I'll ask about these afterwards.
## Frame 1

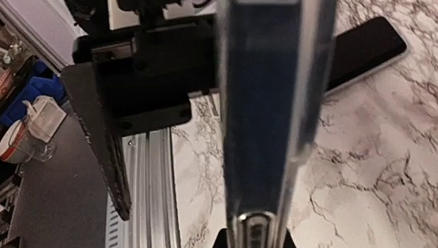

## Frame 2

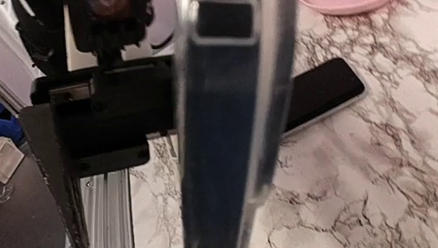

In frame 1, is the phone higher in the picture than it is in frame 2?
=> Yes.
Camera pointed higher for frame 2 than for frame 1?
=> Yes.
